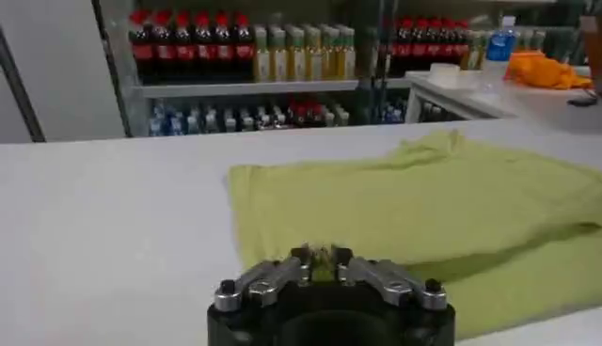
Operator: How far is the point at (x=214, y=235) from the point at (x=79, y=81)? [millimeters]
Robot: approx 1726 mm
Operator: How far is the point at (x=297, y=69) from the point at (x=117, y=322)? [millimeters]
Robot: approx 1168 mm
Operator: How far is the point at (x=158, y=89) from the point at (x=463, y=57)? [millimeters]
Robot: approx 1335 mm
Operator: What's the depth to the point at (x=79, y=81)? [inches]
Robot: Maybe 62.2 in.
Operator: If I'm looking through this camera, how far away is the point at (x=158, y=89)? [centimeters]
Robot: Somewhere near 115.0 cm.
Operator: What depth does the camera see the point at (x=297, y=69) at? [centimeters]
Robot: About 125.9 cm from the camera.
